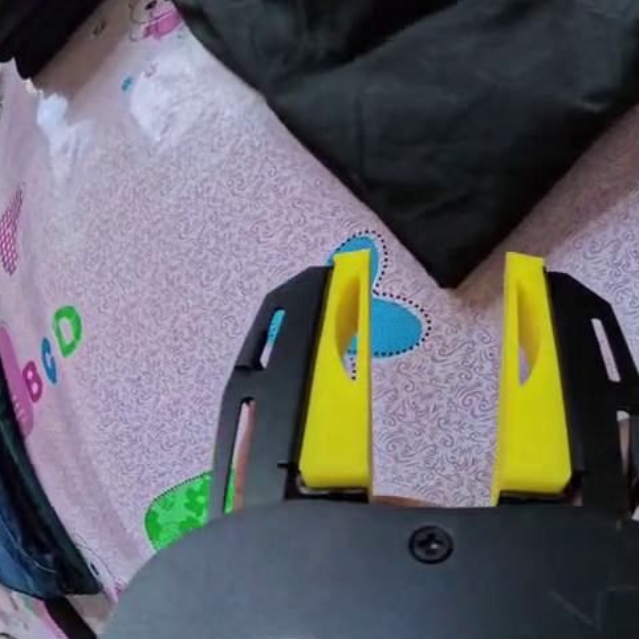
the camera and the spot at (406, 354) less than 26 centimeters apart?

Yes

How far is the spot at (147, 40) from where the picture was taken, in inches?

Roughly 10.3 inches

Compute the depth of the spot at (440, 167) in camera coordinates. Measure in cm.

Roughly 16.9 centimeters

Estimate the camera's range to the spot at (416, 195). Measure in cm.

Roughly 17.7 centimeters

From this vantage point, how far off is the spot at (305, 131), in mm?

Roughly 203 millimeters

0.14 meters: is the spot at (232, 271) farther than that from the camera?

Yes

